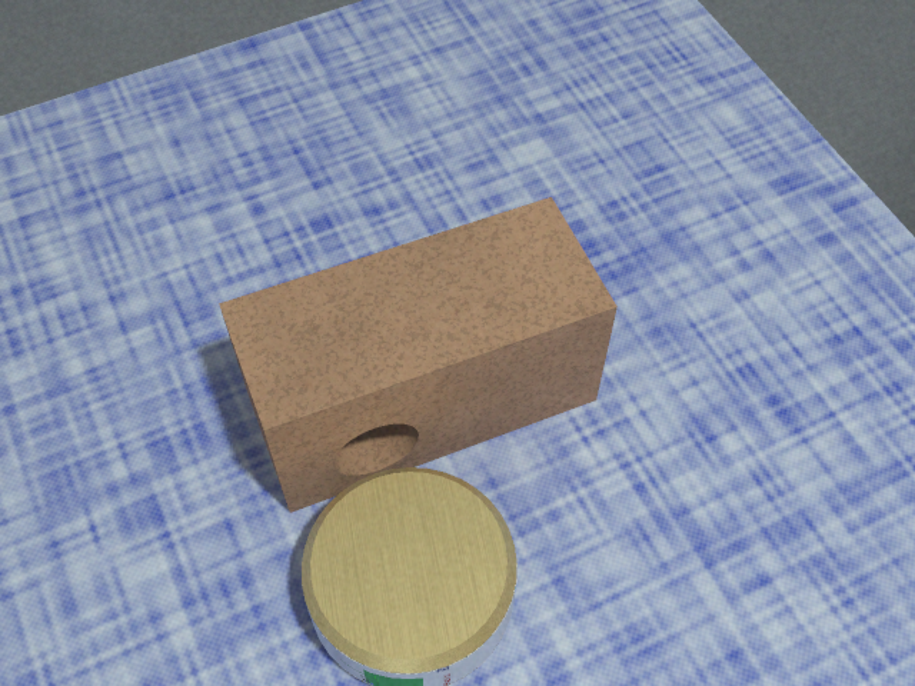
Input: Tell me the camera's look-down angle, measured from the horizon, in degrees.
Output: 57°.
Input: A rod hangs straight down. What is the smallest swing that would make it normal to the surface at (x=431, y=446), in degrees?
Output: 90°.
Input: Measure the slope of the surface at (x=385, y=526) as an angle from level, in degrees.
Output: 0°.
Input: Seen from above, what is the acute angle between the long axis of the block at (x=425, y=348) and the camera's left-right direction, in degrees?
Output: 22°.
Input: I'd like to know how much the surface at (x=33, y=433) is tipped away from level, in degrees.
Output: 0°.
